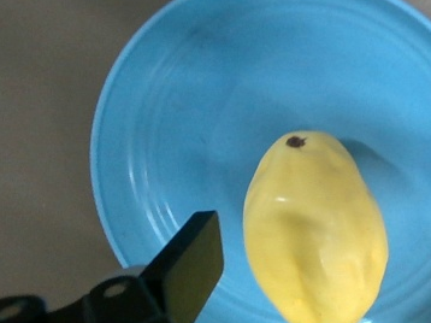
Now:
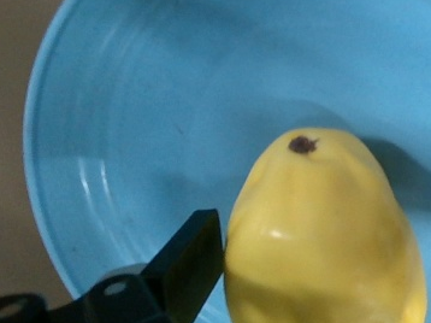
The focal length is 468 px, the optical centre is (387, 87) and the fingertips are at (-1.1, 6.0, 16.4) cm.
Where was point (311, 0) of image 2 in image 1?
[299, 40]
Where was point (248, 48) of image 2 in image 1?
[254, 75]
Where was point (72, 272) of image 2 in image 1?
[124, 248]
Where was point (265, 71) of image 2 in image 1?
[267, 91]
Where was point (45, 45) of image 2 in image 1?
[109, 79]
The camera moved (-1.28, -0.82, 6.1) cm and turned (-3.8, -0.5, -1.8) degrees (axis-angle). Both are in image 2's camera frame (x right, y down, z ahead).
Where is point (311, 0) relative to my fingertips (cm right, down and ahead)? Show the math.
Same point in image 1: (299, 40)
Lens distortion: small
Without the rotation = (299, 40) rotated by (3.8, 0.5, 1.8) degrees = (304, 6)
Disparity in x = 304 - 311 = -7 px, too small to triangulate
Depth ≈ 15.8 cm
Right of the camera = (x - centre x) * depth / focal length = (311 - 387) * 15.8 / 468 = -2.6 cm
Down from the camera = (y - centre y) * depth / focal length = (0 - 87) * 15.8 / 468 = -2.9 cm
Offset = (right, down, depth) - fingertips = (-2.6, -2.9, 15.8) - (-1.1, 6.0, 16.4) = (-1.5, -8.9, -0.6) cm
Between the fingers? no
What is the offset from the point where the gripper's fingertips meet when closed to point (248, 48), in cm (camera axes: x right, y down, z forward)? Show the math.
Same point in image 1: (254, 75)
Lens distortion: small
Without the rotation = (254, 75) rotated by (3.8, 0.5, 1.8) degrees = (259, 40)
Disparity in x = 259 - 248 = 11 px
Pixels from centre = 259 - 387 = -128 px
Depth = (focal length * move right - pixels from centre * move ahead) / disparity = (468 * (-1.28) - (-128) * 6.1) / 11 = (-599.04 - (-780.8)) / 11 = 181.76 / 11 = 16.5 cm
Right of the camera = (x - centre x) * depth / focal length = (248 - 387) * 16.5 / 468 = -4.9 cm
Down from the camera = (y - centre y) * depth / focal length = (48 - 87) * 16.5 / 468 = -1.4 cm
Offset = (right, down, depth) - fingertips = (-4.9, -1.4, 16.5) - (-1.1, 6.0, 16.4) = (-3.8, -7.4, 0.1) cm
Between the fingers? no
